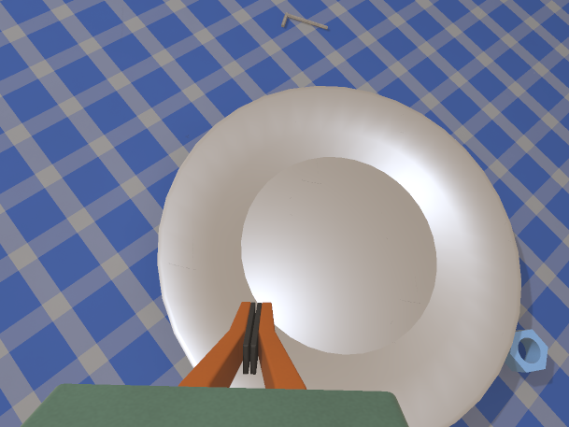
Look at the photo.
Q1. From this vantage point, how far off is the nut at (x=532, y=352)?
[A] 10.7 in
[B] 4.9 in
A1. [A]

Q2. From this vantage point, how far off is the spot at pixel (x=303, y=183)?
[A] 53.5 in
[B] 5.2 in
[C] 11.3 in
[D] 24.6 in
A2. [C]

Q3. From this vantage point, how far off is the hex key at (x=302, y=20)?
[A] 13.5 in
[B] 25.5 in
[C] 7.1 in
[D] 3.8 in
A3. [A]

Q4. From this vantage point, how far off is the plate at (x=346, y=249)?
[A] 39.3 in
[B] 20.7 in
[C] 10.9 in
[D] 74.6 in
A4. [C]

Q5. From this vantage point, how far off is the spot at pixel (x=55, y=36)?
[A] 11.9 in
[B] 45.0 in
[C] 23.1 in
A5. [A]

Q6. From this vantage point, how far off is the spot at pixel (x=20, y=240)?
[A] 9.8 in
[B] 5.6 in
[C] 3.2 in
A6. [A]

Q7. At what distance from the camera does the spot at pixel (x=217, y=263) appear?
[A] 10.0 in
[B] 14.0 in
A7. [A]

